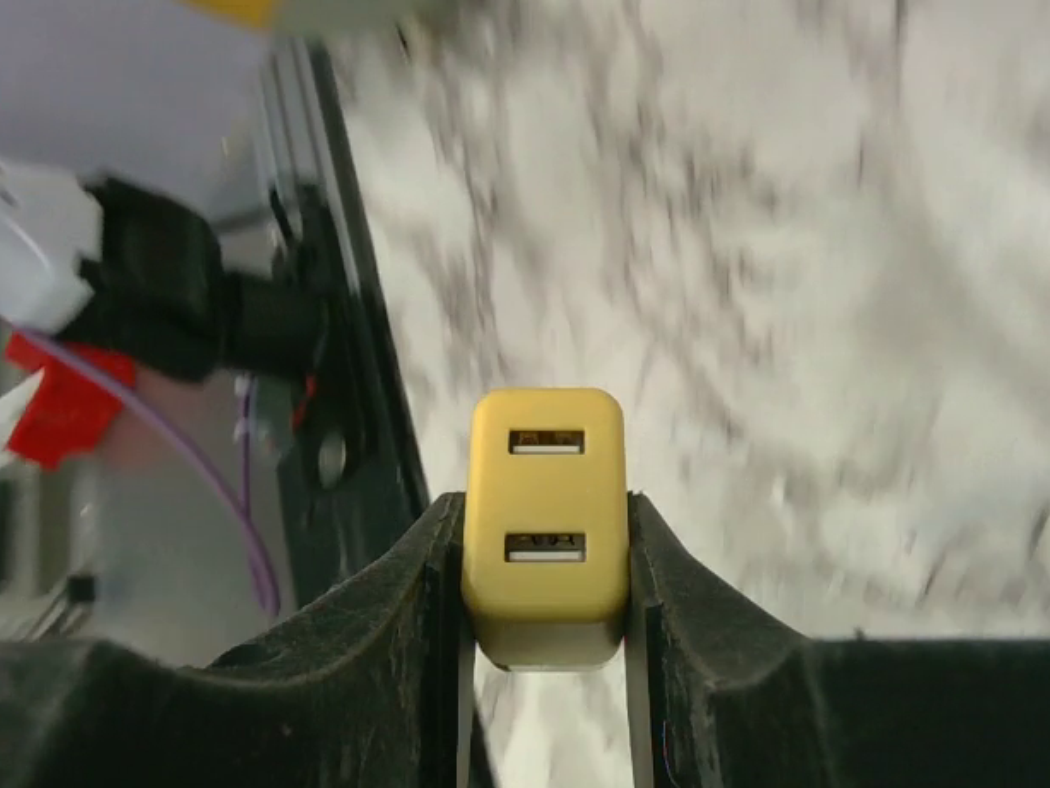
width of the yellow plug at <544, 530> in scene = 1 inch
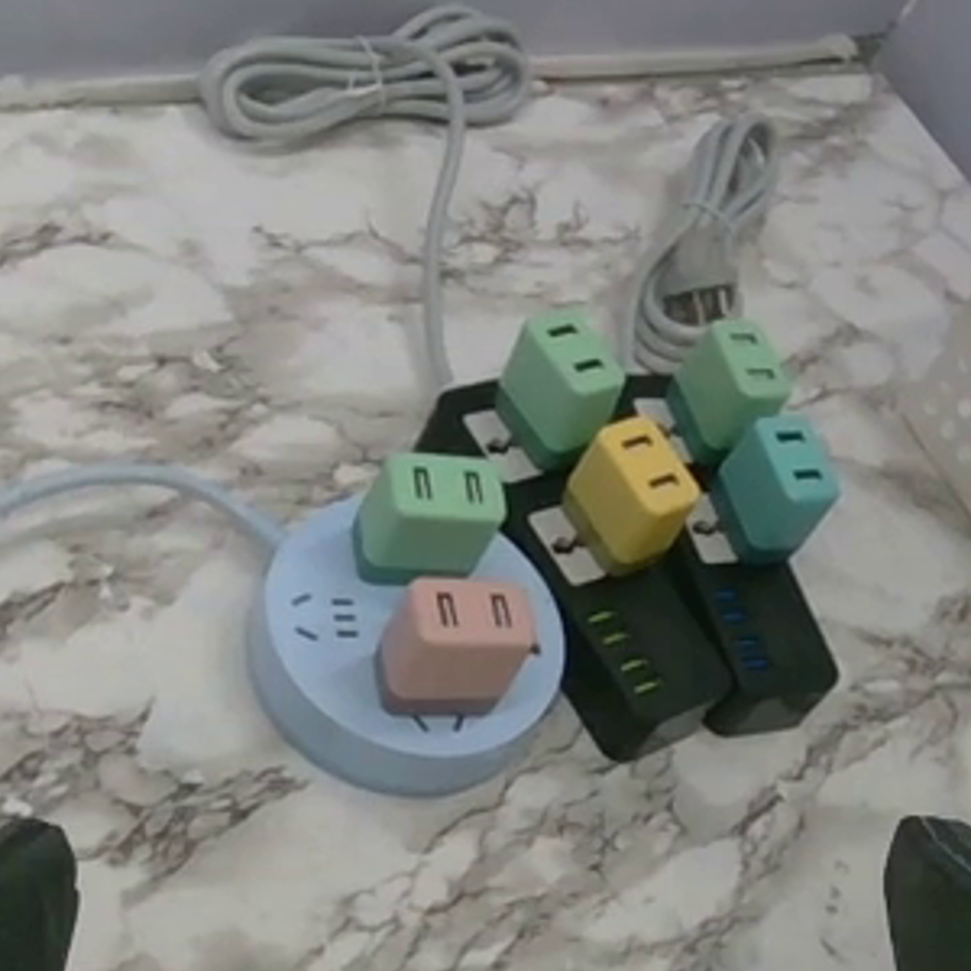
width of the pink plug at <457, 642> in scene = 2 inches
